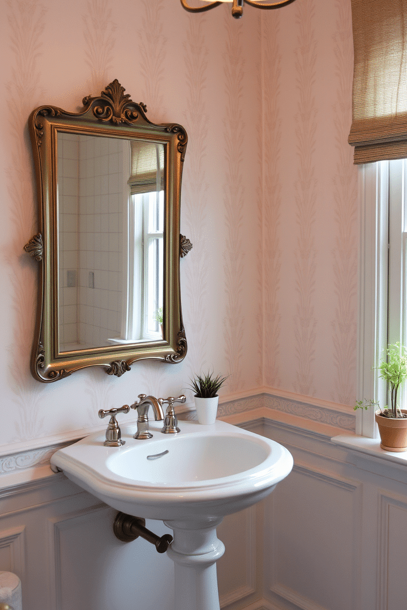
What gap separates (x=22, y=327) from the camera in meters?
1.73

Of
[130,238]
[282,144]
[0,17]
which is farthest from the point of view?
[282,144]

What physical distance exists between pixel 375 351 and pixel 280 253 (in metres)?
0.57

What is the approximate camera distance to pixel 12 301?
1700mm

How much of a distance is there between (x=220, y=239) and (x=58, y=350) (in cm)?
79

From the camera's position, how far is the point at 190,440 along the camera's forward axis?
6.30ft

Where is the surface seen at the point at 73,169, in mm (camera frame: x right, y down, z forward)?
(-402, -418, 1771)

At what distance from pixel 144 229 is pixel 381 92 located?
0.90m

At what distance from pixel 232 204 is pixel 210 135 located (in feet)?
0.92

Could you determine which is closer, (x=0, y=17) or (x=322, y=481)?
(x=0, y=17)

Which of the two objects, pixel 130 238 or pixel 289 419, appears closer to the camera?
pixel 130 238

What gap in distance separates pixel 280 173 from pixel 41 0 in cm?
106

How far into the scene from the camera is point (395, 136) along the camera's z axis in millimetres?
1788

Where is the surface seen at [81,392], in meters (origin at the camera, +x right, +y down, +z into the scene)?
(-0.39, 0.28, 1.87)

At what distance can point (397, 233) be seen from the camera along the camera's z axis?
1920 millimetres

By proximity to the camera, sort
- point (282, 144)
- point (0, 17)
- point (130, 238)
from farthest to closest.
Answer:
point (282, 144) → point (130, 238) → point (0, 17)

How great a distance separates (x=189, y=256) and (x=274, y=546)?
122 centimetres

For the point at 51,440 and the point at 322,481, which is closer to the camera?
the point at 51,440

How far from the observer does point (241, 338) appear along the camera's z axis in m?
2.34

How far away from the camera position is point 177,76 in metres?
2.05

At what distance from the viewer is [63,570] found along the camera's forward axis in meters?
1.83

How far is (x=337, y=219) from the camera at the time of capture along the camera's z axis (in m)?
2.08

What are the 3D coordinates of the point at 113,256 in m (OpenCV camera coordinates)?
(-0.29, -0.16, 1.88)
